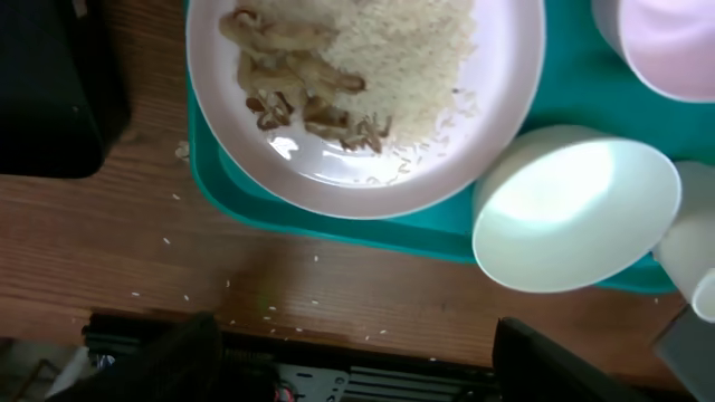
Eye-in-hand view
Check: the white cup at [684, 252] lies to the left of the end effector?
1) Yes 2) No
2) No
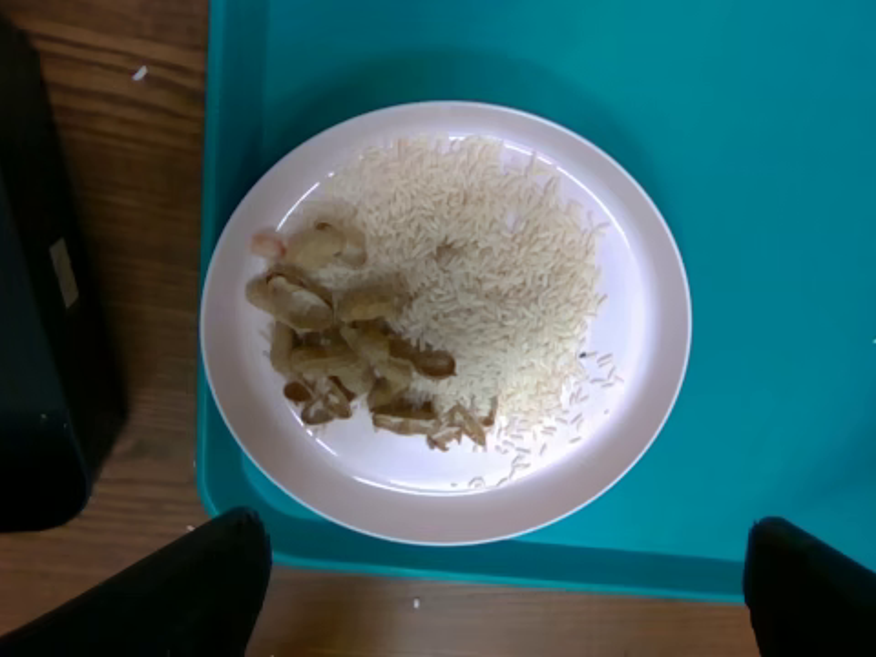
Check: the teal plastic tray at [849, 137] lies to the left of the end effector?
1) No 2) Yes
1) No
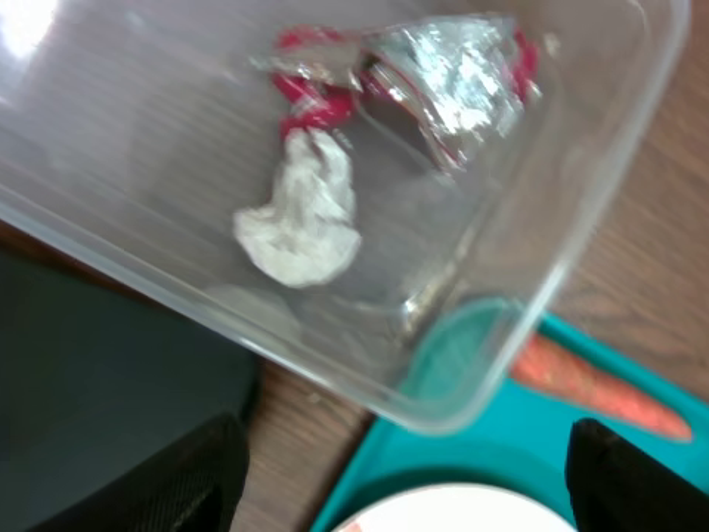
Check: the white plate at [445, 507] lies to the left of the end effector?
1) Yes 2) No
2) No
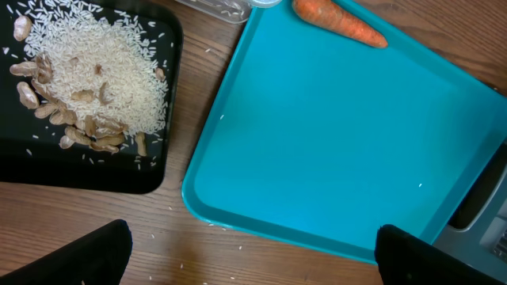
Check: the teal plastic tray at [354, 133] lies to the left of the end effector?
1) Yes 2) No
2) No
